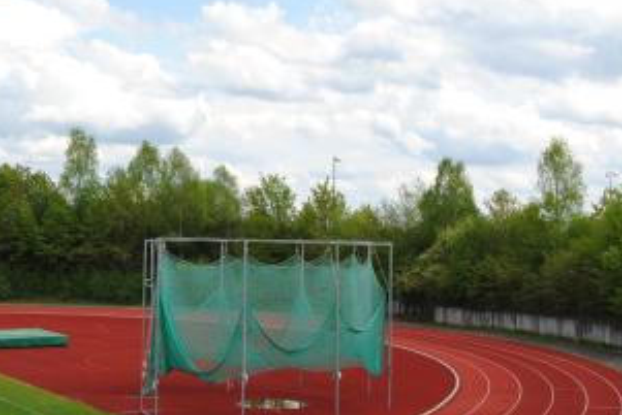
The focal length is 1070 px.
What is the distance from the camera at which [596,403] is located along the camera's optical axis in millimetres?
39014

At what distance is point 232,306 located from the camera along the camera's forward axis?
33.8 m

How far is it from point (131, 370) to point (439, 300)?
3541cm

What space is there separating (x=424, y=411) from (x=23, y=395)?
1446 centimetres

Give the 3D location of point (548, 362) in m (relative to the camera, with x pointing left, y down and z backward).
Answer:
(-11.49, 7.51, -51.55)

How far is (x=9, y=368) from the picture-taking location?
4652 centimetres

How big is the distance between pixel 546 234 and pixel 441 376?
94.4 ft

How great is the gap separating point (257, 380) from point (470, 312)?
3270 cm

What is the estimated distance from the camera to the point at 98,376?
4465 cm

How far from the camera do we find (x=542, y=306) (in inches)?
2628

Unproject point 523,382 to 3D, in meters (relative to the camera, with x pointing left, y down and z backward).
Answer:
(-8.81, 7.28, -44.09)

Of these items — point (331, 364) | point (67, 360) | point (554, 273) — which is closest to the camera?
point (331, 364)

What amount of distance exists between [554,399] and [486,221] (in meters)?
39.8

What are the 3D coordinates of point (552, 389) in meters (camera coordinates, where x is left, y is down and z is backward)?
(-9.62, 7.25, -42.41)

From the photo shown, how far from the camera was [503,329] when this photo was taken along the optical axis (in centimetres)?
6962

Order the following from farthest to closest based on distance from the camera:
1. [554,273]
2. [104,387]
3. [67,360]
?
[554,273] → [67,360] → [104,387]

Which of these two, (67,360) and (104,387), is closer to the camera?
(104,387)

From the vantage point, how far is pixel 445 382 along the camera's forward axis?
145ft

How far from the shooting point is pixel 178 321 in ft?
108

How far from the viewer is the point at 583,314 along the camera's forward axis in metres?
62.2

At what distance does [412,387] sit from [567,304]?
23508 millimetres

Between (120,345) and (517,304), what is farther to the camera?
(517,304)

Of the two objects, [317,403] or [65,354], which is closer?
[317,403]
